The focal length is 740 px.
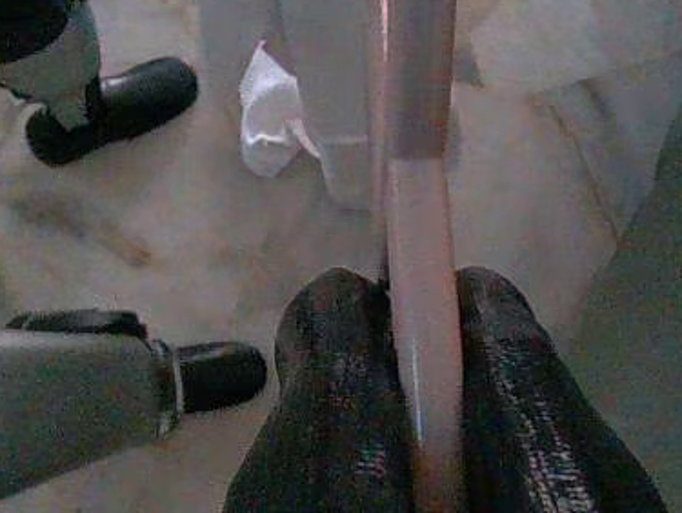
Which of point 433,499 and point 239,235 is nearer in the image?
point 433,499

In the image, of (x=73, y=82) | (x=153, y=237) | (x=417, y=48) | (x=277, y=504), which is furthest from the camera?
(x=153, y=237)

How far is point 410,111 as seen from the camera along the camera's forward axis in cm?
8.3

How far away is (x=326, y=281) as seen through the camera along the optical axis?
0.088 meters

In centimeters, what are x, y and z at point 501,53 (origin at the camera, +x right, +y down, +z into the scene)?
(17.5, -22.3, 79.8)

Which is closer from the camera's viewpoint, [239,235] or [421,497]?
[421,497]

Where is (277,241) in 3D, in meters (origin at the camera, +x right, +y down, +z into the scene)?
(-0.066, -0.016, 0.756)

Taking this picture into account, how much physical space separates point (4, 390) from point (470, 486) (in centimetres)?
27.9

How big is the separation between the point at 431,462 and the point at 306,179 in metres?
0.708

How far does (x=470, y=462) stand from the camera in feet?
0.220

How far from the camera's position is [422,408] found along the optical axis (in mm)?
70

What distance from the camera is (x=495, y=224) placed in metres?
0.771

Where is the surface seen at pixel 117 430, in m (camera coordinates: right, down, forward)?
(-0.120, 0.093, 0.392)

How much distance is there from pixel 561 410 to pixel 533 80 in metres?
0.779

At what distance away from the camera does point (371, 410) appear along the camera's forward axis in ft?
0.218

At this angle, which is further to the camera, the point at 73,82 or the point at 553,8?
the point at 553,8

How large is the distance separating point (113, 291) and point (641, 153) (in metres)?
0.576

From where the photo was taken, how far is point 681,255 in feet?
1.363

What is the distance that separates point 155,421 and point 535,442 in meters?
0.414

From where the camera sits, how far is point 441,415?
2.74 inches

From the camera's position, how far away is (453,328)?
0.075 metres

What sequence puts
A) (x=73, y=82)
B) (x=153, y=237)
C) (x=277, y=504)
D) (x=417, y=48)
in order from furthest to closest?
(x=153, y=237), (x=73, y=82), (x=417, y=48), (x=277, y=504)
